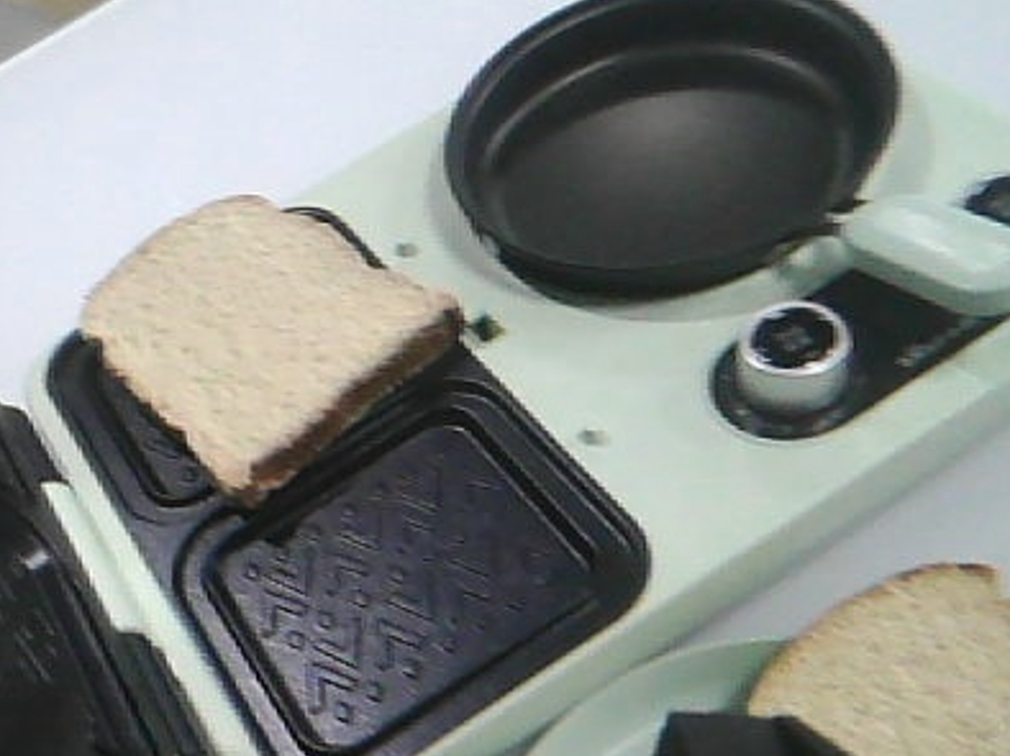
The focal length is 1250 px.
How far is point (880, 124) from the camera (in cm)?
44.4
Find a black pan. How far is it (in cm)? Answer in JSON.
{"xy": [672, 129], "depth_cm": 49.8}
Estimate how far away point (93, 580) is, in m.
0.410
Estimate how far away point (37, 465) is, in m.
0.448
